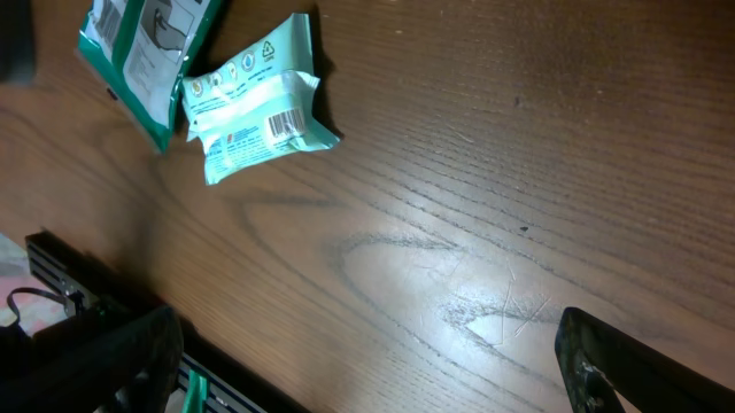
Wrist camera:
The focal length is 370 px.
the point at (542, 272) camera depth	8 inches.
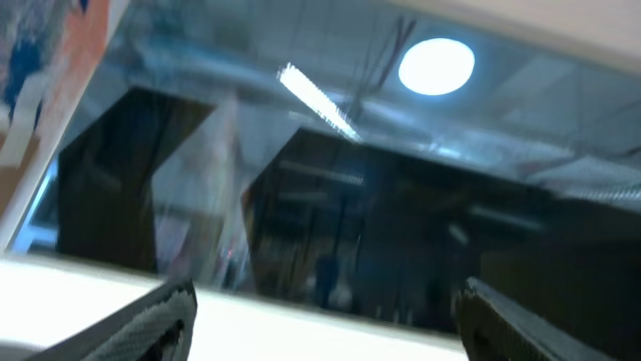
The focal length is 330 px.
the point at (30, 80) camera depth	20 inches.
